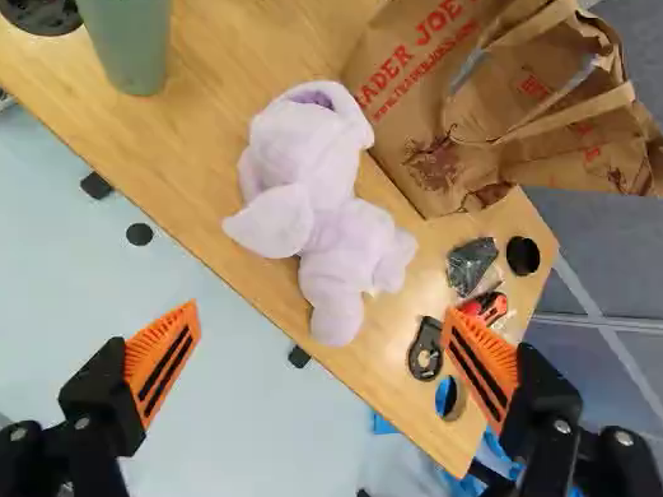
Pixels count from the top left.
How distant is the point at (471,444) from the brown paper bag located at (435,66), in mm? -> about 602 mm
is there a wooden tabletop here
True or false? -> true
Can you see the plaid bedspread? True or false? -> false
